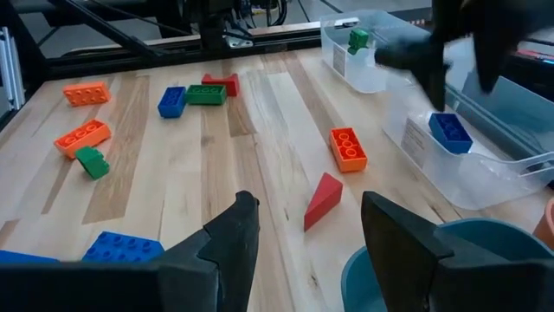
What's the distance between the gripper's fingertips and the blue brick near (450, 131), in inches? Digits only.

13.4

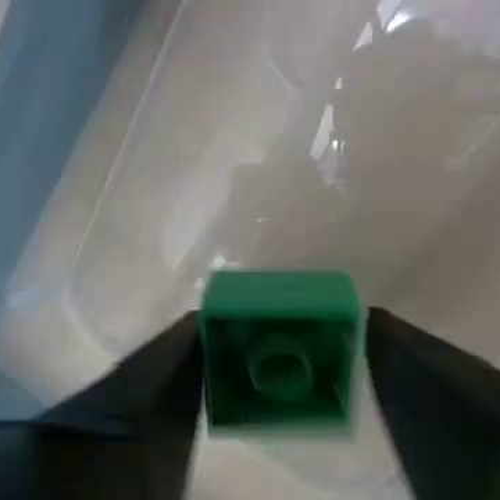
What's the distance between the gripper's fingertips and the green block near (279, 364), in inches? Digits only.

0.6

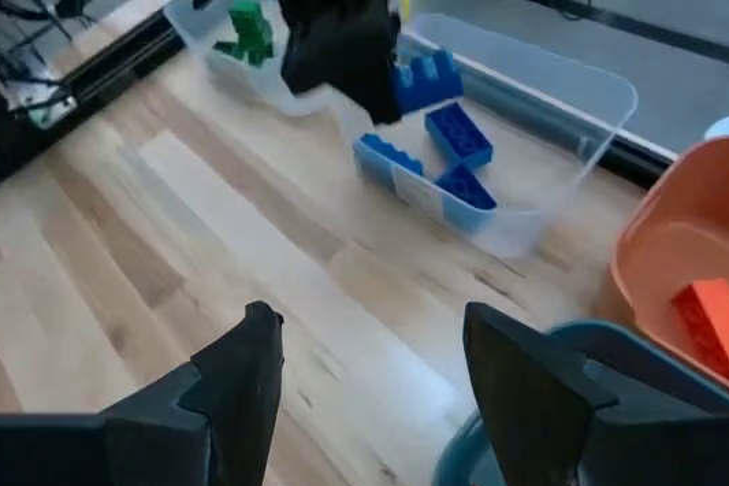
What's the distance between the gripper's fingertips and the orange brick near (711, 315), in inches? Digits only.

10.9

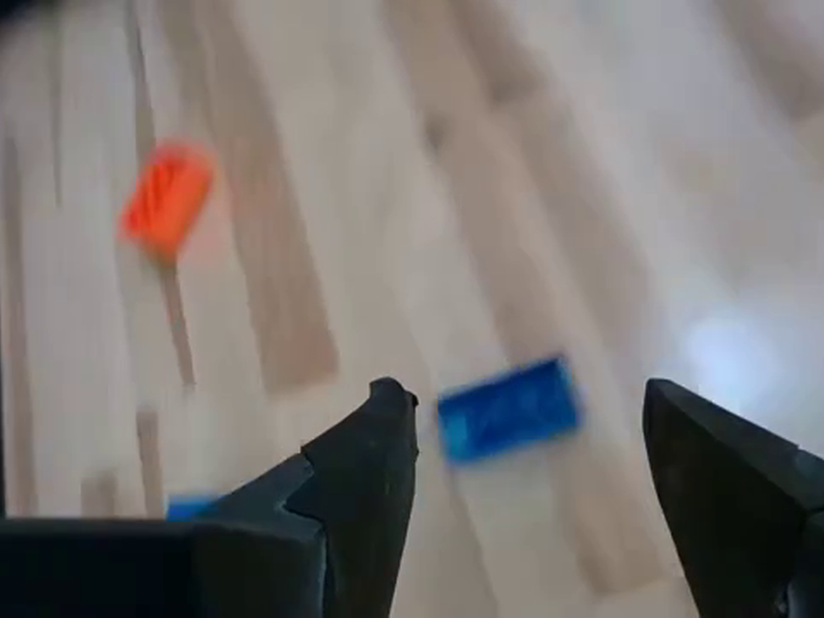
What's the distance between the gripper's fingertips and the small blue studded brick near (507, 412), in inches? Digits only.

6.0

